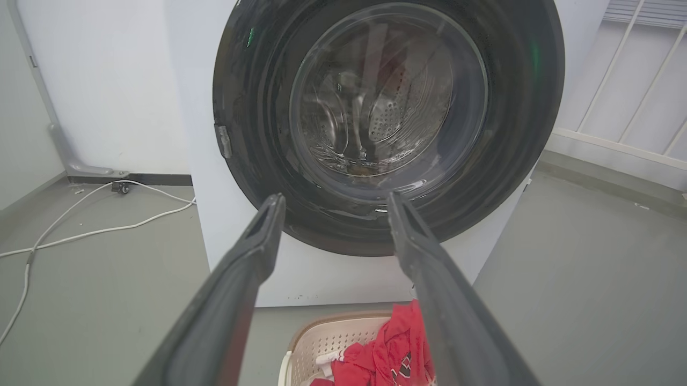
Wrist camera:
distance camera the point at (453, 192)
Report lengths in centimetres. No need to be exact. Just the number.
46
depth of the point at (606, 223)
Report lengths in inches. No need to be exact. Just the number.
42
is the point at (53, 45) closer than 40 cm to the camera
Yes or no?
no
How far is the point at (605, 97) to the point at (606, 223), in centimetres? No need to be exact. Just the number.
70
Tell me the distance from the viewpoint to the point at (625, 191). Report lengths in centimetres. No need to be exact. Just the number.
124
